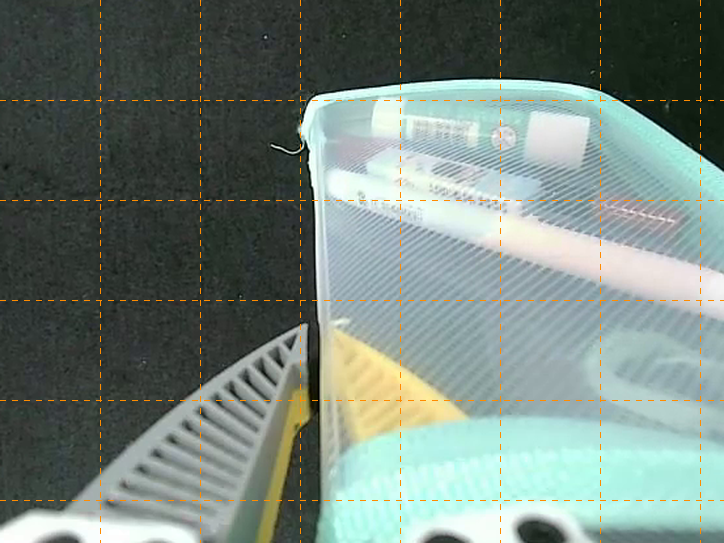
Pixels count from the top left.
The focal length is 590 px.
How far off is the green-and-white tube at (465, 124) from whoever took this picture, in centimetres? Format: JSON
{"answer_cm": 23.4}
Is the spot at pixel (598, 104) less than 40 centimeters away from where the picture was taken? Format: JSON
{"answer": true}
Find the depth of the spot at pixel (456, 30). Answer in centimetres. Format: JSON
{"answer_cm": 25.1}
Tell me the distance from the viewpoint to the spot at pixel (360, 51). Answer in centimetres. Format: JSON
{"answer_cm": 25.5}
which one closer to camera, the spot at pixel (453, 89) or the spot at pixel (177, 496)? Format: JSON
{"answer": "spot at pixel (177, 496)"}
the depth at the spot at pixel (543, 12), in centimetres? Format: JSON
{"answer_cm": 24.7}
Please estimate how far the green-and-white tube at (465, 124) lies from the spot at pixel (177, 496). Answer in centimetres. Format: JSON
{"answer_cm": 18.4}
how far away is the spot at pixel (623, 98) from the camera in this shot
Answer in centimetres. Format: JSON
{"answer_cm": 24.5}
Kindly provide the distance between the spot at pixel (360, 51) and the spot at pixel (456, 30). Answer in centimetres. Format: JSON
{"answer_cm": 4.2}
